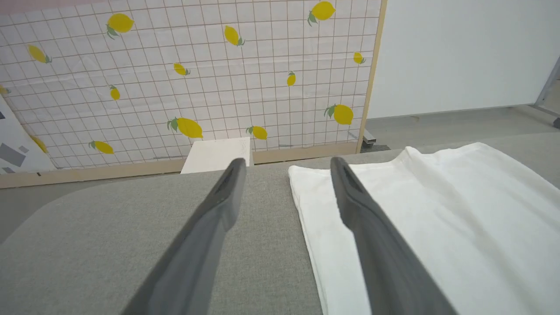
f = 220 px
### Tell me the distance from the viewpoint to the box at [216, 155]. I need it in centimetres. Digits only.
76.5

### Let me know how far beyond the garment at [437, 218] the spot at pixel [431, 166] sits along the viewing direction. I need it in centimetres. Digits only.
6.0

### Is the distance from the camera to the spot at pixel [495, 210] greater than the distance to the spot at pixel [292, 58]? Reply YES or NO.
NO

